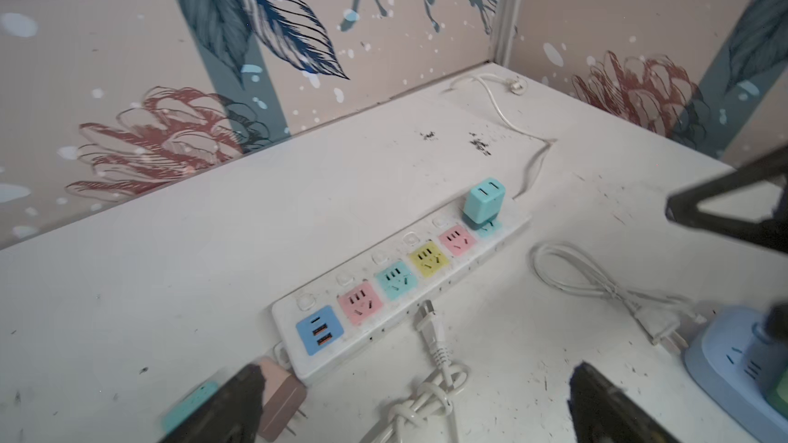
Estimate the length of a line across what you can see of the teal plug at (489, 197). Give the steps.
Actual size ≈ 5.1 cm
Opposite edges: (465, 214), (504, 188)
Apparent size = √((504 − 465)² + (214 − 188)²) = 47 px
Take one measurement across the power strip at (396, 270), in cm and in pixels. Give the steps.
Actual size ≈ 7.9 cm
Opposite edges: (377, 243), (420, 305)
Apparent size = √((420 − 377)² + (305 − 243)²) = 75 px
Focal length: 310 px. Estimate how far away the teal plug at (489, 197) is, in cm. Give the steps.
Distance from the camera = focal length × actual size ÷ apparent size = 310 × 5.1 ÷ 47 = 33.6 cm
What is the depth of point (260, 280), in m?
0.351
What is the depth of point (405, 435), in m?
0.254
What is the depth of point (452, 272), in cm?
32.7
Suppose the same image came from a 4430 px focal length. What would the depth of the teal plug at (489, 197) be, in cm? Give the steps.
Distance from the camera = focal length × actual size ÷ apparent size = 4430 × 5.1 ÷ 47 = 480.7 cm
